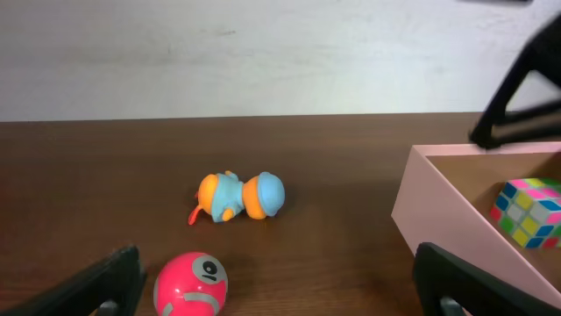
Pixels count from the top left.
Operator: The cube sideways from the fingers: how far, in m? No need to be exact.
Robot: right by 0.27
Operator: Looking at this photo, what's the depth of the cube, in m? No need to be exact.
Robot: 0.31
